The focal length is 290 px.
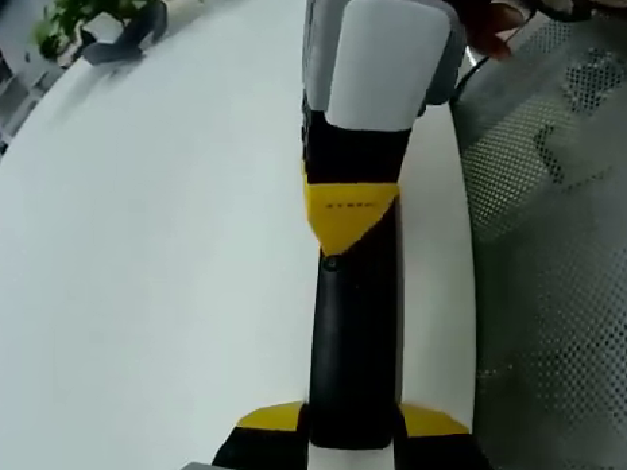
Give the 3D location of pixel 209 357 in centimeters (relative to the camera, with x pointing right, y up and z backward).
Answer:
(-5.8, -6.4, -13.6)

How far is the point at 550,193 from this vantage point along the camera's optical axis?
0.375 feet

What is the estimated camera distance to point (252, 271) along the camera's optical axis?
154mm

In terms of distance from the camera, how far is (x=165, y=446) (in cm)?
11.5

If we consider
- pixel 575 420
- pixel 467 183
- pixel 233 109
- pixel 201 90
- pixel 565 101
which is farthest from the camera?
pixel 201 90

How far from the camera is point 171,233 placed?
17.3 centimetres

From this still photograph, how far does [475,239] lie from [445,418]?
11.7 centimetres

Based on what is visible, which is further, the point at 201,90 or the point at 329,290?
the point at 201,90

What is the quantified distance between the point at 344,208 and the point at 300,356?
0.269 feet

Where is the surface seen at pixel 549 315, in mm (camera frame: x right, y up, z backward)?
(117, -38, -102)

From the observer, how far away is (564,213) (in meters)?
0.105

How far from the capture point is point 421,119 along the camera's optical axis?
19.1 cm

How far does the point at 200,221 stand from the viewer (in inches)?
6.85

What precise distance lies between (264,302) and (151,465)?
13.2 cm

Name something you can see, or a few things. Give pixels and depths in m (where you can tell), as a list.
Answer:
- black remote control (351, 356): 0.119 m
- white desk (138, 268): 0.166 m
- potted plant (97, 2)

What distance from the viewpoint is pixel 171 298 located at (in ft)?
0.505

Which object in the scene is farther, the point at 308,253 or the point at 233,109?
the point at 233,109

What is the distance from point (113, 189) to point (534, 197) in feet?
1.023
